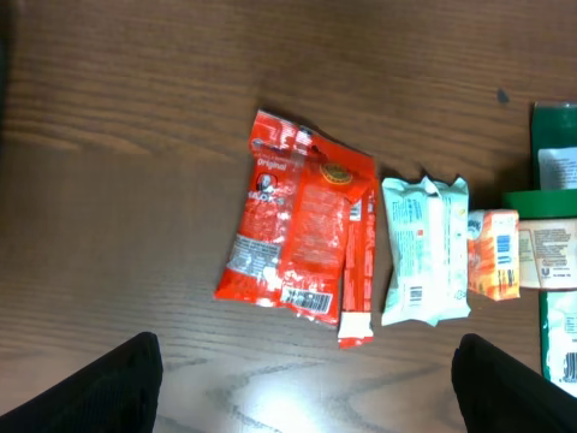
**Question:** How much more must the gripper move forward for its fingers to be level with the green-lidded jar, in cm? Number only.
**Answer:** 21

**Question:** The green-lidded jar is on the left or the right of the end effector?
**Answer:** right

**Question:** Report the depth value at the red snack packet at x=310, y=178. Give it in cm. Number only.
**Answer:** 32

